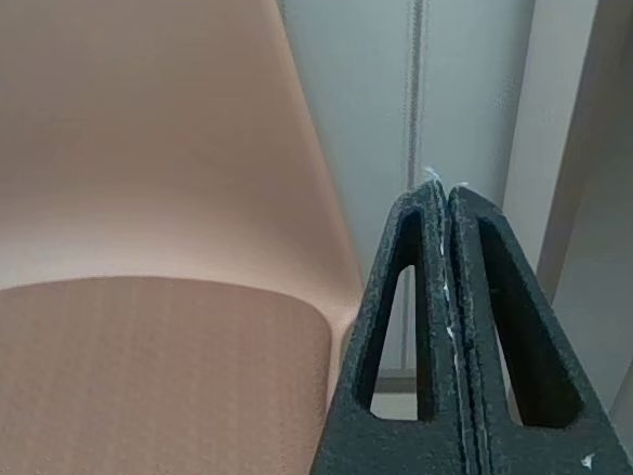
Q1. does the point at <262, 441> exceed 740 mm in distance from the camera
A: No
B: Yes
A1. A

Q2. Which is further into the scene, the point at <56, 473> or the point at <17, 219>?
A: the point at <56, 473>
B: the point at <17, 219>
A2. B

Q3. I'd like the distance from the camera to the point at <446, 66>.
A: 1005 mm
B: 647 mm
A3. B

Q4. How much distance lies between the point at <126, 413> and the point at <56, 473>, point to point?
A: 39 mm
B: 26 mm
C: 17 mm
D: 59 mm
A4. D

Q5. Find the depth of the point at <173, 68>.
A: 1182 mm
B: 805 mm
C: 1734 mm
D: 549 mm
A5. D

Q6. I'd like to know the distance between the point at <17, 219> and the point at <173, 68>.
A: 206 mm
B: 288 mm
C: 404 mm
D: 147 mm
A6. A

